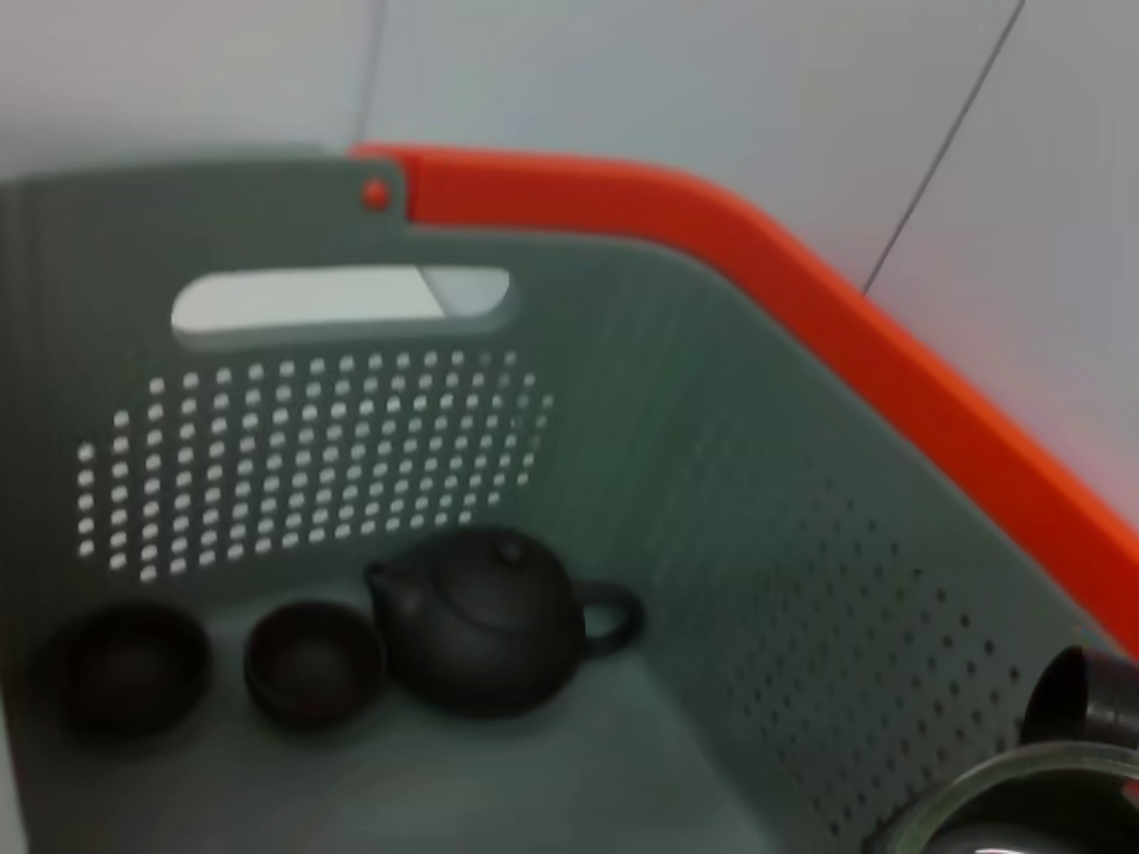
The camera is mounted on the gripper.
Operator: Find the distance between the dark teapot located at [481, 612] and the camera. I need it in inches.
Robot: approx. 15.2 in
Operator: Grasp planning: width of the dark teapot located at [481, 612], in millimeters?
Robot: approx. 68 mm
